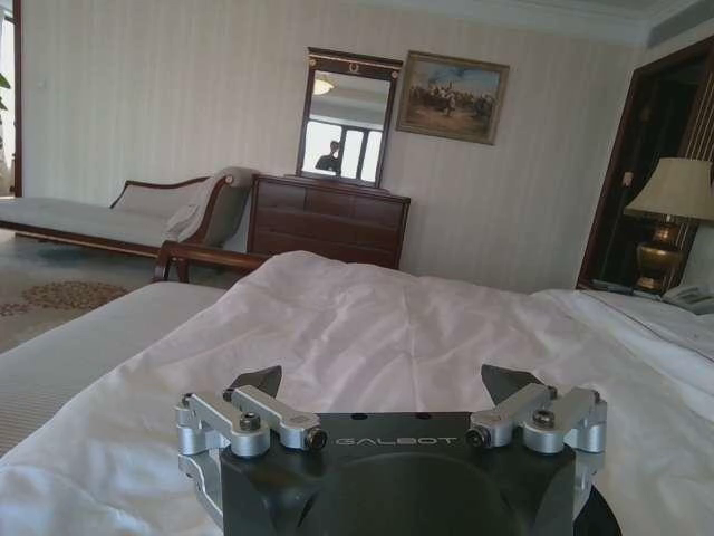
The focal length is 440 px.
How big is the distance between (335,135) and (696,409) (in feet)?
10.032

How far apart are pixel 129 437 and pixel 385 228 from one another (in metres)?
2.783

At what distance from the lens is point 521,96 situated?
11.163ft

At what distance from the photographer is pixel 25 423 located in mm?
791

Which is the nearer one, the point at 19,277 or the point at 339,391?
the point at 339,391

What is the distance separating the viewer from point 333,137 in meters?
3.501

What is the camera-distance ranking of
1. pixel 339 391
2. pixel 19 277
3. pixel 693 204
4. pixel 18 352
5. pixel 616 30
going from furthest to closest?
pixel 616 30, pixel 19 277, pixel 693 204, pixel 18 352, pixel 339 391

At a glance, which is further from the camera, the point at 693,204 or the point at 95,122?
the point at 95,122

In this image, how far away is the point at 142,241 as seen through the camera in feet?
9.785

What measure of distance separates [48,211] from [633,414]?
11.894 feet

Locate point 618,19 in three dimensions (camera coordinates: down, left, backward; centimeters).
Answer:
(-189.7, -194.1, -326.3)

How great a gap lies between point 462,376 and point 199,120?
3.384 metres

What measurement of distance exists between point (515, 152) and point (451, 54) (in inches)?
35.76

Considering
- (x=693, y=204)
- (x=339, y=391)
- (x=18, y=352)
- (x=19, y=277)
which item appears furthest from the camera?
(x=19, y=277)

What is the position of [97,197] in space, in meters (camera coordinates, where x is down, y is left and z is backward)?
(-0.646, 2.201, -3.694)

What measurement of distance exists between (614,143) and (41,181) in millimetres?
4674

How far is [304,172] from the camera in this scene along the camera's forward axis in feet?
11.645

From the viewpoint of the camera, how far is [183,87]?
3485 millimetres

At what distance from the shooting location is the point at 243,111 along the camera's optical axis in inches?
138.05

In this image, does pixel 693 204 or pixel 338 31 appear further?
pixel 338 31

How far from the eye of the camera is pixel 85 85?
351.2cm

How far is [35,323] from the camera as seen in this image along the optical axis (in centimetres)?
219.9

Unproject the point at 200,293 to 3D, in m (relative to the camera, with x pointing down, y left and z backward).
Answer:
(0.074, 0.604, -1.681)
